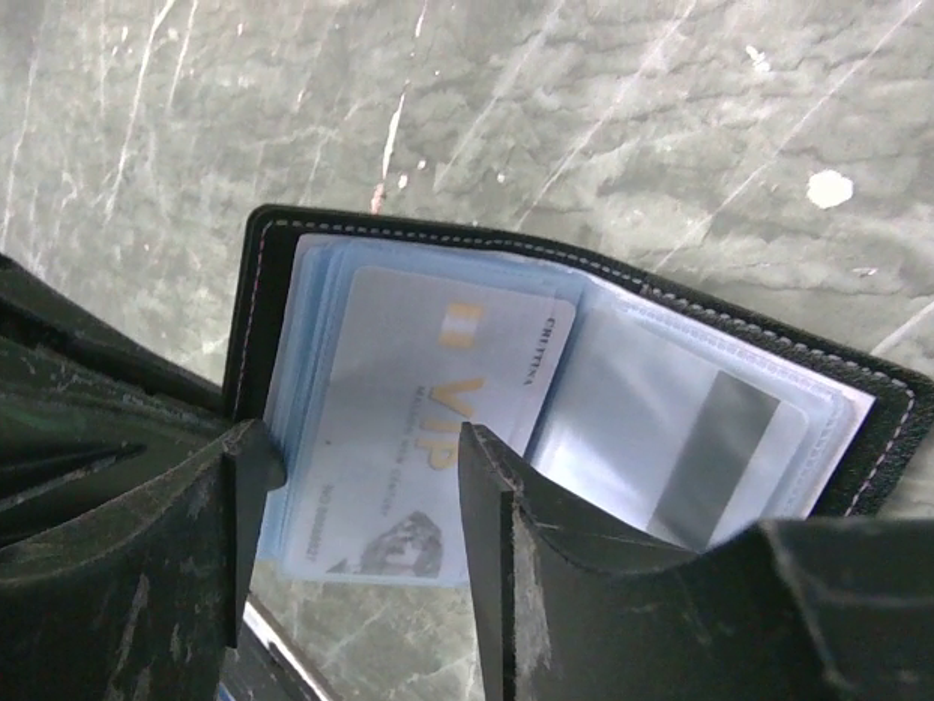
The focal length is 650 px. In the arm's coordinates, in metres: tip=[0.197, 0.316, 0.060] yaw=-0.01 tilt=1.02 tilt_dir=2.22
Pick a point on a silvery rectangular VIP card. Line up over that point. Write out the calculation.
Silvery rectangular VIP card: at (448, 345)
Where the gripper would land: (396, 430)
Error right in the picture ≈ 0.011 m
Error up in the picture ≈ 0.021 m
Picture right, in the arm's axes = (cos(yaw), sin(yaw)) = (cos(-0.01), sin(-0.01)) = (1.000, -0.010)
Picture up, in the arm's axes = (-sin(yaw), cos(yaw)) = (0.010, 1.000)
Move = error right × picture right + error up × picture up = 0.011 × (1.000, -0.010) + 0.021 × (0.010, 1.000) = (0.011, 0.021) m
Goal = tip + move = (0.197, 0.316) + (0.011, 0.021) = (0.208, 0.337) m
Distance to move = √(0.011² + 0.021²) = 0.024 m
Lined up to begin with (within 0.02 m)? 0.024 ≥ 0.02, so no
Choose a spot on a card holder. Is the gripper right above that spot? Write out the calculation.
Card holder: at (686, 364)
Where the gripper would land: (396, 430)
Error right in the picture ≈ 0.056 m
Error up in the picture ≈ 0.019 m
Picture right, in the arm's axes = (cos(yaw), sin(yaw)) = (cos(-0.01), sin(-0.01)) = (1.000, -0.010)
Picture up, in the arm's axes = (-sin(yaw), cos(yaw)) = (0.010, 1.000)
Move = error right × picture right + error up × picture up = 0.056 × (1.000, -0.010) + 0.019 × (0.010, 1.000) = (0.056, 0.018) m
Goal = tip + move = (0.197, 0.316) + (0.056, 0.018) = (0.253, 0.334) m
Distance to move = √(0.056² + 0.018²) = 0.059 m
Lined up (within 0.02 m)? 0.059 ≥ 0.02, so no
